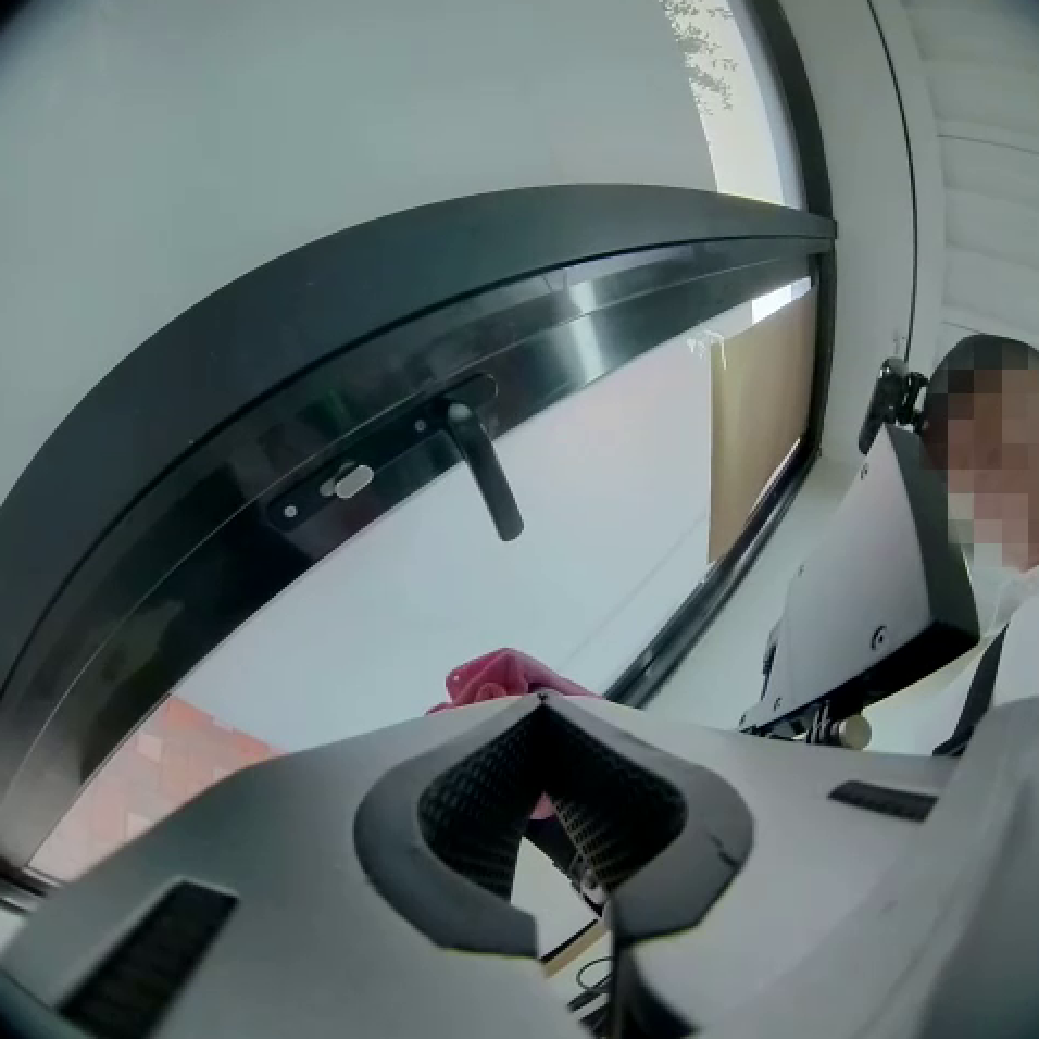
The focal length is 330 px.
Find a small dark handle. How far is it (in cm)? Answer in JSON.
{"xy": [466, 427], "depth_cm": 21.0}
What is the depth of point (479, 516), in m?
0.335
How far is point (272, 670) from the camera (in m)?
0.243
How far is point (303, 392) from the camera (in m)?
0.160
